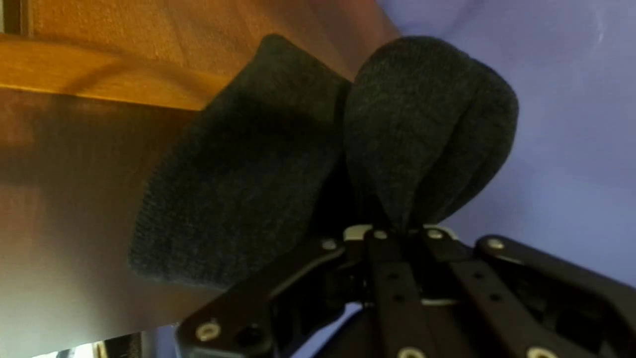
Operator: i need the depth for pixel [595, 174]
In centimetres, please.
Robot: 33.8
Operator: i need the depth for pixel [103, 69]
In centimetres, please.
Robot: 16.9
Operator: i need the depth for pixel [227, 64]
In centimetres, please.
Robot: 22.9
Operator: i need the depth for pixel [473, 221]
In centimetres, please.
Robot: 42.2
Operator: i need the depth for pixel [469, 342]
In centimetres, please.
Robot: 8.3
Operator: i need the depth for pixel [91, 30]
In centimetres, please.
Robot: 18.3
